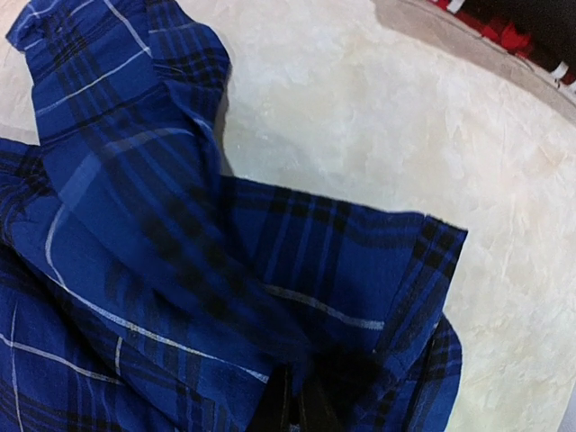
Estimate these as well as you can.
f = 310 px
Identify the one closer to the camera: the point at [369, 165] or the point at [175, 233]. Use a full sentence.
Between the point at [369, 165] and the point at [175, 233], the one closer to the camera is the point at [175, 233].
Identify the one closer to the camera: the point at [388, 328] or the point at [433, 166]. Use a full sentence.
Between the point at [388, 328] and the point at [433, 166], the one closer to the camera is the point at [388, 328].
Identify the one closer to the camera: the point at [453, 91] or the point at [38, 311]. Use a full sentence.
Between the point at [453, 91] and the point at [38, 311], the one closer to the camera is the point at [38, 311].
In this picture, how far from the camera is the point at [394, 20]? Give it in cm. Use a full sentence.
The camera is separated from the point at [394, 20] by 21.0 cm.
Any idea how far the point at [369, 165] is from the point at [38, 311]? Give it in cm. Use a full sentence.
The segment joining the point at [369, 165] and the point at [38, 311] has a length of 24.0 cm.
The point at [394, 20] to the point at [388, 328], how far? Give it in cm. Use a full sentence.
The real-world distance between the point at [394, 20] and the point at [388, 328] is approximately 23.2 cm.
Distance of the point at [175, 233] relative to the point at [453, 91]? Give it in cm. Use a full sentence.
The distance separating the point at [453, 91] and the point at [175, 233] is roughly 22.0 cm.
